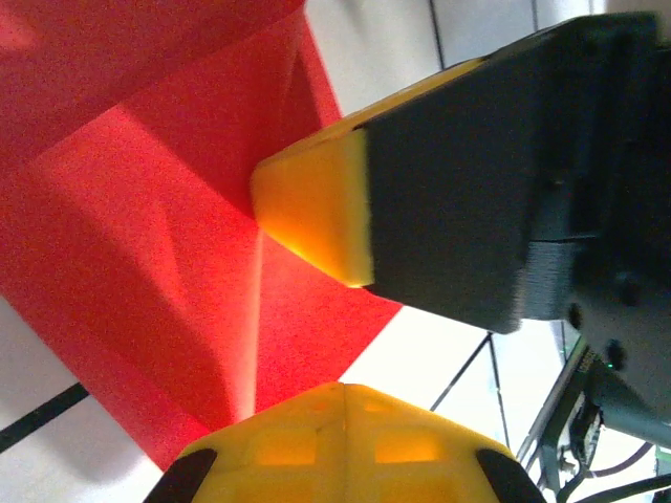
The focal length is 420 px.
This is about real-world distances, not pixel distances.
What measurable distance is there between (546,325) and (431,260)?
0.234 m

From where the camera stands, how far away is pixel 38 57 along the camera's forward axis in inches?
2.99

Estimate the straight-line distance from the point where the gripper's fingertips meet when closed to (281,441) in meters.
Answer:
0.024

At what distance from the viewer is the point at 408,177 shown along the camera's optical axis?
80 mm

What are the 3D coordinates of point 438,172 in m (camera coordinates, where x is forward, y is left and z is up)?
(0.078, -0.020, 0.015)

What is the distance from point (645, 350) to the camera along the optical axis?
76mm

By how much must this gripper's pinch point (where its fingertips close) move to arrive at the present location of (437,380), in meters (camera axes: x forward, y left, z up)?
(0.092, -0.045, -0.023)

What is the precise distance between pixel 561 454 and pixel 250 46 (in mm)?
341

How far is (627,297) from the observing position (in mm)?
80

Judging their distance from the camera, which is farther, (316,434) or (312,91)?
(312,91)

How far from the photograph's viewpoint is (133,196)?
90 millimetres

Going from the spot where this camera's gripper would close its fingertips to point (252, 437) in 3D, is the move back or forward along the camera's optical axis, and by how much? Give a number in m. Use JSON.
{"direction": "back", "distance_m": 0.025}

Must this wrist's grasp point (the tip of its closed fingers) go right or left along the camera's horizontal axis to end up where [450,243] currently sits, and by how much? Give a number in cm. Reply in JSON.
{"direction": "right", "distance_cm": 2.2}

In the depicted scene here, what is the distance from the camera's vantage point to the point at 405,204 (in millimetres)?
82

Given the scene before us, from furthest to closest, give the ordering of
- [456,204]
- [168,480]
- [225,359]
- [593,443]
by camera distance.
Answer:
[593,443] → [225,359] → [456,204] → [168,480]

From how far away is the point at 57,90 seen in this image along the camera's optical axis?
7.8cm

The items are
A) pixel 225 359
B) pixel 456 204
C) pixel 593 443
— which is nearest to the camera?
pixel 456 204

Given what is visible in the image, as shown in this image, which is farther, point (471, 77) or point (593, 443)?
point (593, 443)

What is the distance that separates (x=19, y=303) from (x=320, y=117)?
0.289ft

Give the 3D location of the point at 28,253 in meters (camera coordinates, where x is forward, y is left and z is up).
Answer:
(0.078, 0.058, 0.000)

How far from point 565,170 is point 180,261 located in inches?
3.39

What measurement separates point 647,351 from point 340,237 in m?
0.062

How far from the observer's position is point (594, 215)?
86 millimetres

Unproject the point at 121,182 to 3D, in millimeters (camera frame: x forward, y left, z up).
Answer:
(88, 45, 15)

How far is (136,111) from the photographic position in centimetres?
8.8

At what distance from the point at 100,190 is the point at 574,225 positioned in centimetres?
9.9

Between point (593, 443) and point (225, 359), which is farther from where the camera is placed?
point (593, 443)
